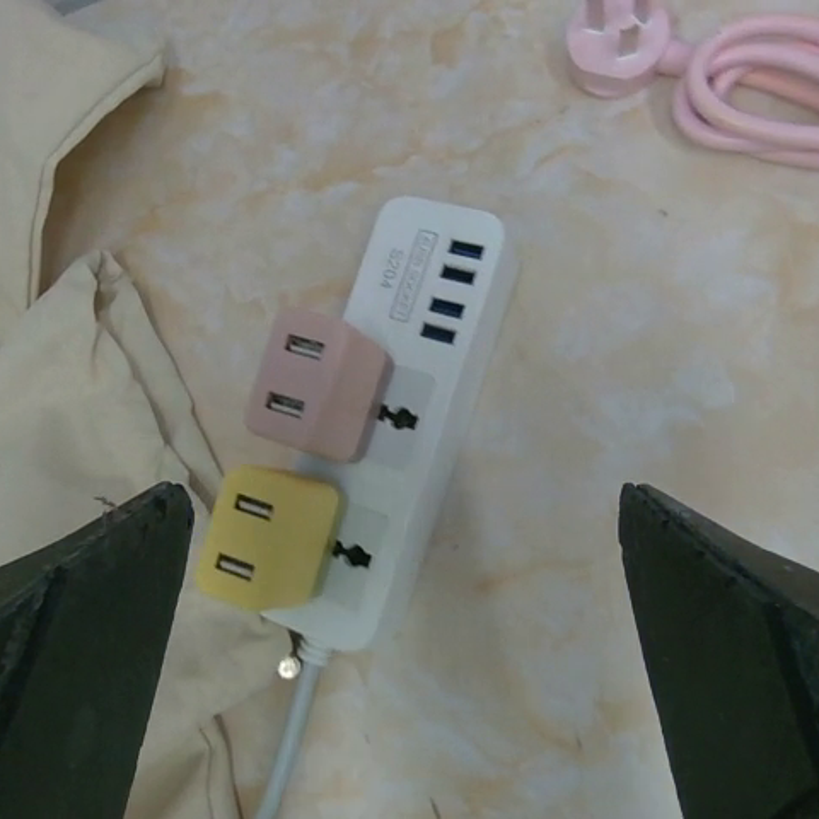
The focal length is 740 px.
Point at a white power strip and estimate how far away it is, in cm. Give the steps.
Location: (437, 265)
Endpoints: (316, 642), (460, 207)
Size in pixels = √((460 − 316)² + (642 − 207)²) = 458 px
Physical size ≈ 15.7 cm
Distance from the camera = focal length × physical size / size in pixels = 740 × 15.7 / 458 = 25.4 cm
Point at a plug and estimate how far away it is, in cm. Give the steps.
Location: (277, 511)
Endpoints: (249, 607), (288, 471)
Size in pixels = √((288 − 249)² + (607 − 471)²) = 141 px
Physical size ≈ 4.0 cm
Distance from the camera = focal length × physical size / size in pixels = 740 × 4.0 / 141 = 21.0 cm
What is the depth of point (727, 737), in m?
0.10
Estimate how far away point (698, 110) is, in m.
0.25
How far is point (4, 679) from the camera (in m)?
0.08
